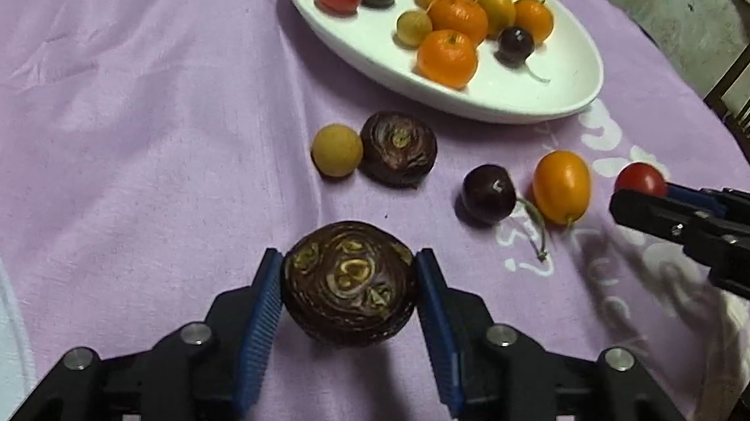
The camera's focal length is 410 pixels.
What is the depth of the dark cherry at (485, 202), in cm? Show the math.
True size ≈ 3.1 cm
Edges: (479, 225), (497, 164)
Size in pixels = √((497 - 479)² + (225 - 164)²) = 64 px
Depth = focal length × true size / size in pixels = 410 × 3.1 / 64 = 19.9 cm
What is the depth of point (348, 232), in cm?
12.1
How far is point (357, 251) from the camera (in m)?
0.12
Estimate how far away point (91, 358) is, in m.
0.06
